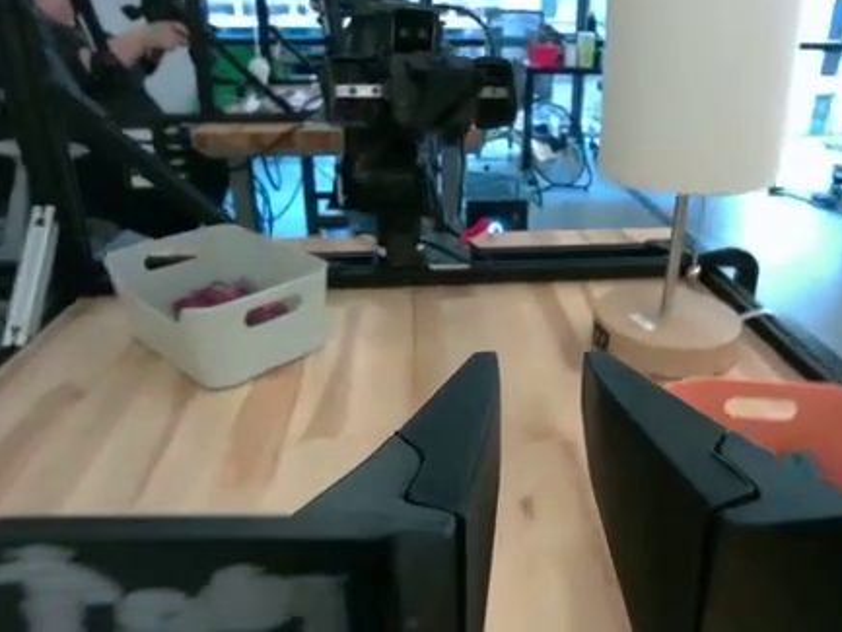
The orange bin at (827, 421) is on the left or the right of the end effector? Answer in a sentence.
To reach the orange bin, the hand has to go right.
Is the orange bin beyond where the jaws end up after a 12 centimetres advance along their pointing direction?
yes
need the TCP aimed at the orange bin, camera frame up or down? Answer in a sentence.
Per the wrist feed, pointing the jaws at the orange bin needs a move down.
